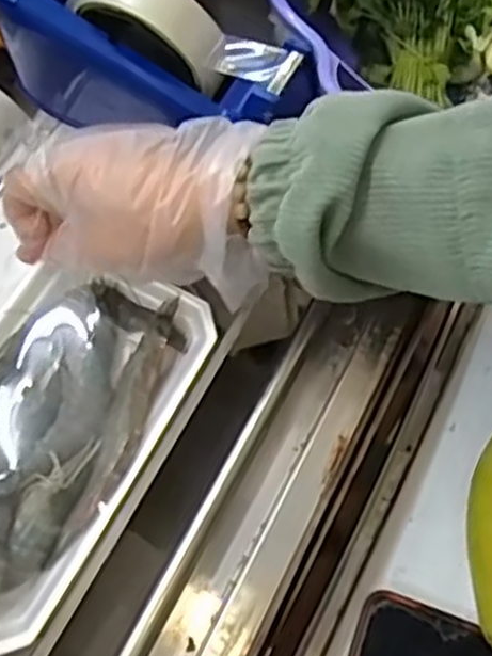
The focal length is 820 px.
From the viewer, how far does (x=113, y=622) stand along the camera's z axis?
0.526 meters

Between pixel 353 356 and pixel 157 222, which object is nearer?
pixel 157 222

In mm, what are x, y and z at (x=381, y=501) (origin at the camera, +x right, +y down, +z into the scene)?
(81, 101, 495)

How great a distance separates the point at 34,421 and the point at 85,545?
0.067 metres

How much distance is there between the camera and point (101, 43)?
17.77 inches

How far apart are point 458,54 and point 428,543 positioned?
0.361 metres

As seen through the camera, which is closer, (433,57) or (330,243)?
(330,243)

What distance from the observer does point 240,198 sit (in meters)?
0.376

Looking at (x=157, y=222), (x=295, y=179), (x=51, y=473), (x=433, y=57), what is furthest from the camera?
(x=433, y=57)

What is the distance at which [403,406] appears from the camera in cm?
49.3

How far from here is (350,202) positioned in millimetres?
351

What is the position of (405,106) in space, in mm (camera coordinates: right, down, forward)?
(79, -110, 389)

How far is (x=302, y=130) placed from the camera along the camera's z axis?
359 millimetres

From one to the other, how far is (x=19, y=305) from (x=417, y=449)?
243 mm

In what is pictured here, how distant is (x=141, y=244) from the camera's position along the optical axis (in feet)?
1.314

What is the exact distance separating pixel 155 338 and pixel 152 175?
10.5 cm

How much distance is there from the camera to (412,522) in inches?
18.80

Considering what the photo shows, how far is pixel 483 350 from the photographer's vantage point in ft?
1.645

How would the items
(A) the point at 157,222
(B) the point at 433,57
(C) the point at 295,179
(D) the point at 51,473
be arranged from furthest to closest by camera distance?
(B) the point at 433,57, (D) the point at 51,473, (A) the point at 157,222, (C) the point at 295,179

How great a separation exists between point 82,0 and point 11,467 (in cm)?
25.0

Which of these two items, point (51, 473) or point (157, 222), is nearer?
point (157, 222)

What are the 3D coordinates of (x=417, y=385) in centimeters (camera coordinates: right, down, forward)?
(10.5, 3.4, 49.7)
